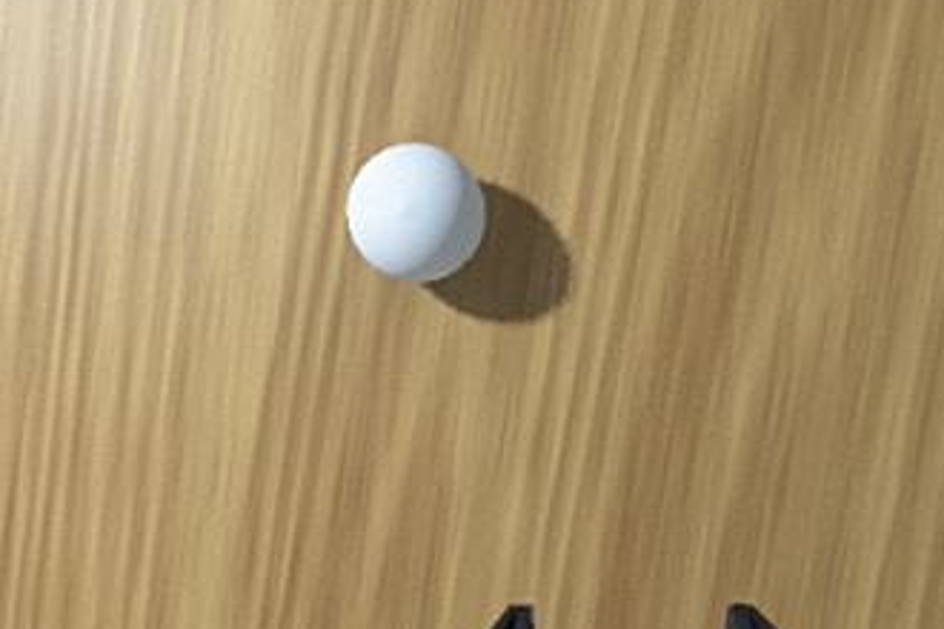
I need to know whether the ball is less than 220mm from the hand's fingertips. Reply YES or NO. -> YES
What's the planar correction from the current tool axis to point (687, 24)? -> 29mm to the right; 45mm up
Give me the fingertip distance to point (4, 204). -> approx. 262mm
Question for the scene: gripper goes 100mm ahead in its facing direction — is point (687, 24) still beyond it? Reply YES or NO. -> YES
